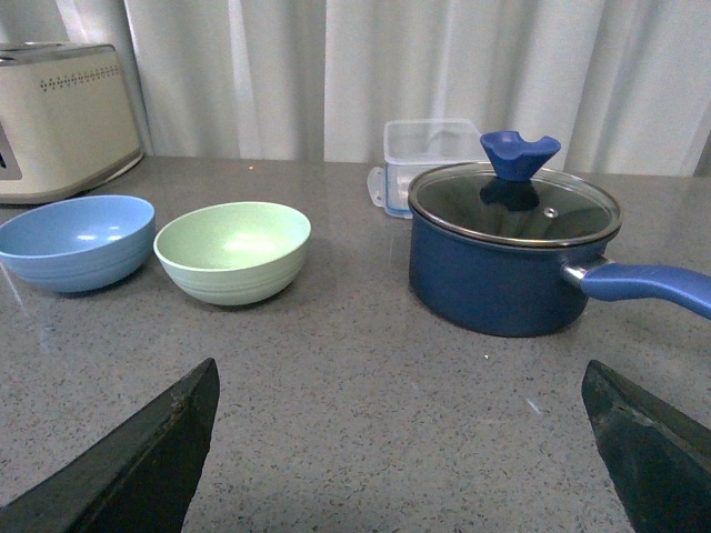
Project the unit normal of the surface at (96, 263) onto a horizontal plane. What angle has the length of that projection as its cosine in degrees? 16 deg.
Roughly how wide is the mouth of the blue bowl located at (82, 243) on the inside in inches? 5.0in.
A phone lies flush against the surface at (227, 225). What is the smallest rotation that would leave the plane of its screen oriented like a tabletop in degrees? 68 deg.
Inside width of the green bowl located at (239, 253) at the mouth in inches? 4.8in.
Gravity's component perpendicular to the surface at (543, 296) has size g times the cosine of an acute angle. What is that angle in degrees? 83 deg.
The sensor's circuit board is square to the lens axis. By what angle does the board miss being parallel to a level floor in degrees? 60 deg.
